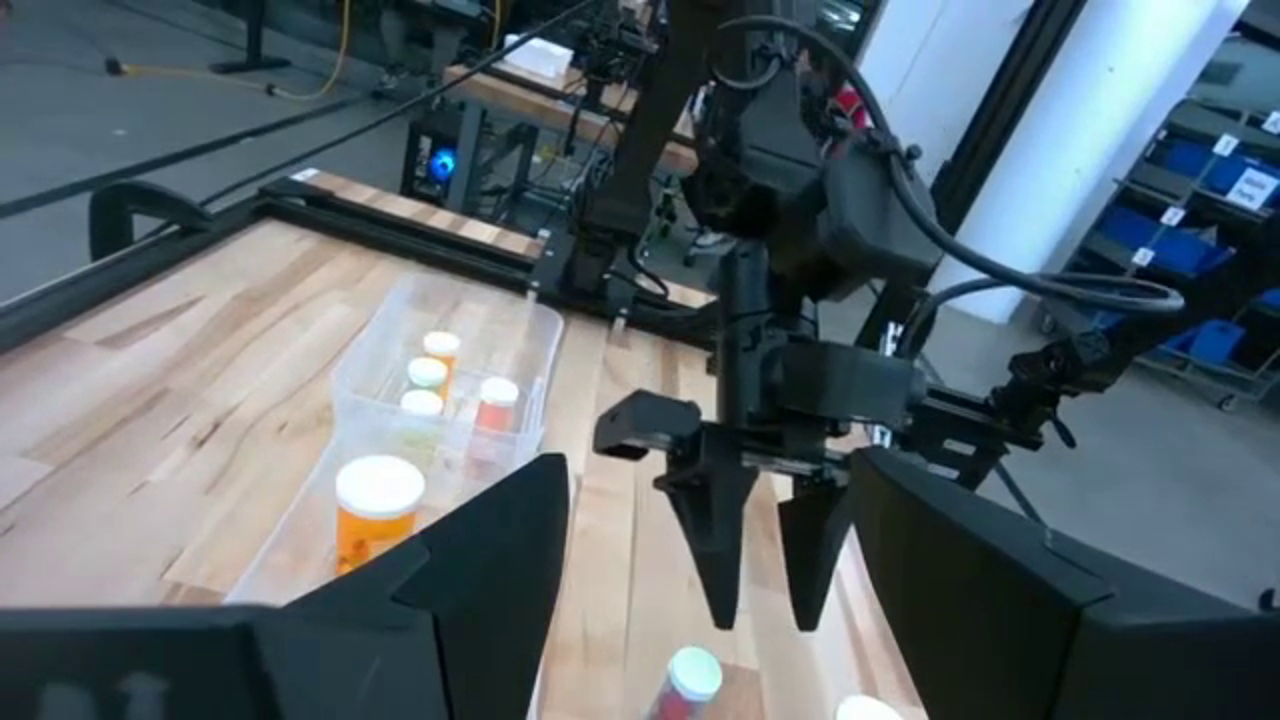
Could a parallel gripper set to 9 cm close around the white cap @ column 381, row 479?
yes
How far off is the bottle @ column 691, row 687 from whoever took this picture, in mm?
328 mm
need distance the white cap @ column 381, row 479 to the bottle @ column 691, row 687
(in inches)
7.8 in
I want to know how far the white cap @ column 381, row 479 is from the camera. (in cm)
35.7 cm
